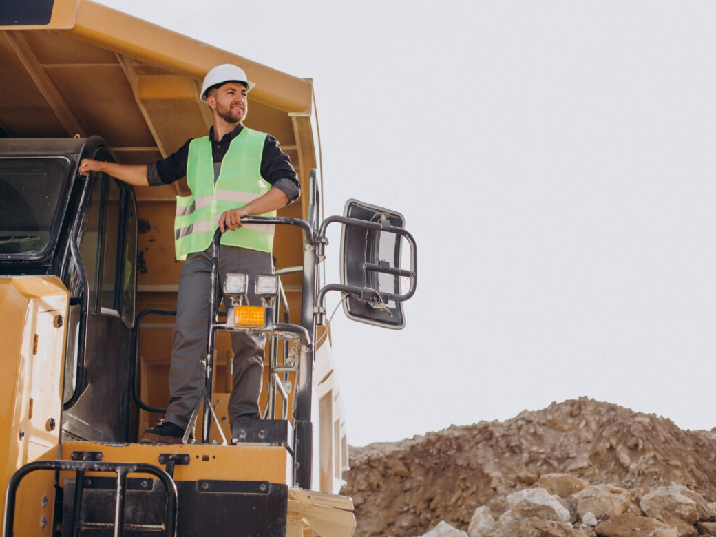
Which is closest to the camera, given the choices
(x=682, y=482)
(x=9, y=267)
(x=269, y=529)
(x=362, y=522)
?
(x=269, y=529)

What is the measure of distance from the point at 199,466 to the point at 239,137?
1.73 metres

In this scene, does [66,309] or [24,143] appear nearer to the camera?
[66,309]

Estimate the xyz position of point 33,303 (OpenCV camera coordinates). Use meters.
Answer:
(-1.18, 0.13, 3.23)

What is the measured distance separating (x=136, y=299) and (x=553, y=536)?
607cm

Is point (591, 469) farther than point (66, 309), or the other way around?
point (591, 469)

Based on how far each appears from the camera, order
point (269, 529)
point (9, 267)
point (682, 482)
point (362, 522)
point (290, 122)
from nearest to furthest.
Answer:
point (269, 529), point (9, 267), point (290, 122), point (682, 482), point (362, 522)

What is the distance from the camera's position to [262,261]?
4263 millimetres

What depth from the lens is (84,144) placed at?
4414mm

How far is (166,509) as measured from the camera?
3.02 m

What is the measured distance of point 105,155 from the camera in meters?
4.68

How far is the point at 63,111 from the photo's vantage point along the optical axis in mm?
4790

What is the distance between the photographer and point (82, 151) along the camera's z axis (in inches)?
172

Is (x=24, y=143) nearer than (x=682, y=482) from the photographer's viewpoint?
Yes

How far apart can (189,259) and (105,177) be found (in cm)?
73

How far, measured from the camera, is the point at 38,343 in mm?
3272

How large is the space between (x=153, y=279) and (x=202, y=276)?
1.38 m

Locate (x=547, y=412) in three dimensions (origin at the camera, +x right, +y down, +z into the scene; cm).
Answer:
(357, 270, 1685)

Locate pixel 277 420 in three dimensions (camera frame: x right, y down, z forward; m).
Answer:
(-0.33, 0.62, 3.61)

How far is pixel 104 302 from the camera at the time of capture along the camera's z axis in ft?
14.7

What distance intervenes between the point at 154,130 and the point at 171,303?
1.16 metres

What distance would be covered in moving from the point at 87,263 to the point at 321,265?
1.66 meters

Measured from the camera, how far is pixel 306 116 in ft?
15.0
